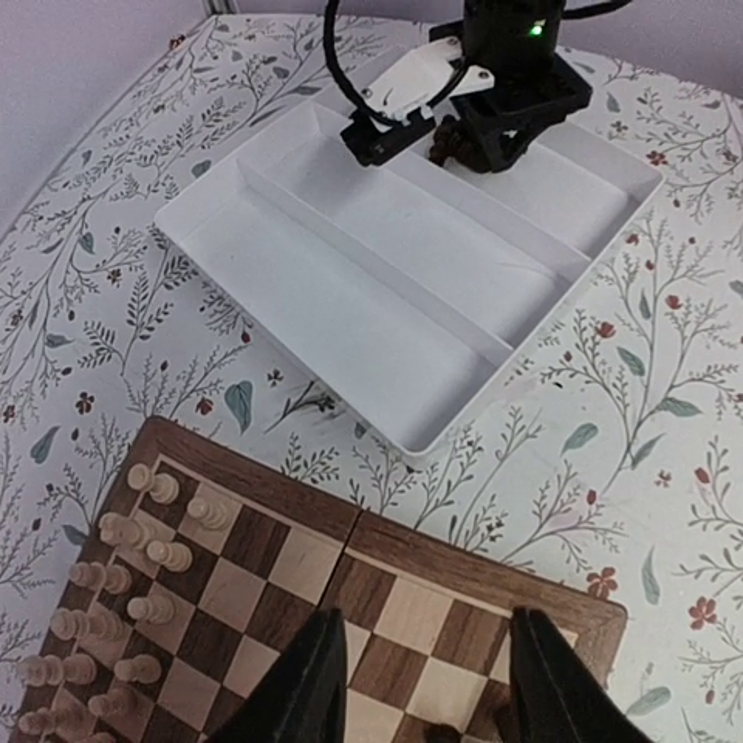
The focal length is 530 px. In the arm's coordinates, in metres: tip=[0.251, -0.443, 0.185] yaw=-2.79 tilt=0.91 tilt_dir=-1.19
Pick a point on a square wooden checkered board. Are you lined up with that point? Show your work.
Square wooden checkered board: at (424, 604)
Where the gripper would land if lowered straight down: (441, 619)
Offset right in the picture ≈ -0.008 m
Offset up in the picture ≈ 0.007 m
Picture right, in the arm's axes = (cos(yaw), sin(yaw)) = (cos(-2.79), sin(-2.79)) = (-0.939, -0.344)
Picture up, in the arm's axes = (-sin(yaw), cos(yaw)) = (0.344, -0.939)
Move = offset right · picture right + offset up · picture up = -0.008 · (-0.939, -0.344) + 0.007 · (0.344, -0.939) = (0.010, -0.004) m
New position = tip + move = (0.251, -0.443) + (0.010, -0.004) = (0.261, -0.447) m
Distance to move = √(0.010² + (-0.004)²) = 0.011 m
Lined up (within 0.02 m)? 0.011 < 0.02, so yes
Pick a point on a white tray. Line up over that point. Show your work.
White tray: at (401, 277)
Where the gripper would land if lowered straight down: (441, 619)
Offset right in the picture ≈ -0.024 m
Offset up in the picture ≈ 0.197 m
Picture right, in the arm's axes = (cos(yaw), sin(yaw)) = (cos(-2.79), sin(-2.79)) = (-0.939, -0.344)
Picture up, in the arm's axes = (-sin(yaw), cos(yaw)) = (0.344, -0.939)
Move = offset right · picture right + offset up · picture up = -0.024 · (-0.939, -0.344) + 0.197 · (0.344, -0.939) = (0.090, -0.177) m
New position = tip + move = (0.251, -0.443) + (0.090, -0.177) = (0.341, -0.620) m
Distance to move = √(0.090² + (-0.177)²) = 0.199 m
Lined up before moving (within 0.02 m)? 0.199 ≥ 0.02, so no
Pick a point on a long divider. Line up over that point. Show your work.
Long divider: at (494, 349)
Where the gripper would land if lowered straight down: (441, 619)
Offset right in the picture ≈ 0.031 m
Offset up in the picture ≈ 0.147 m
Picture right, in the arm's axes = (cos(yaw), sin(yaw)) = (cos(-2.79), sin(-2.79)) = (-0.939, -0.344)
Picture up, in the arm's axes = (-sin(yaw), cos(yaw)) = (0.344, -0.939)
Move = offset right · picture right + offset up · picture up = 0.031 · (-0.939, -0.344) + 0.147 · (0.344, -0.939) = (0.021, -0.149) m
New position = tip + move = (0.251, -0.443) + (0.021, -0.149) = (0.272, -0.592) m
Distance to move = √(0.021² + (-0.149)²) = 0.150 m
Lined up before moving (within 0.02 m)? 0.150 ≥ 0.02, so no
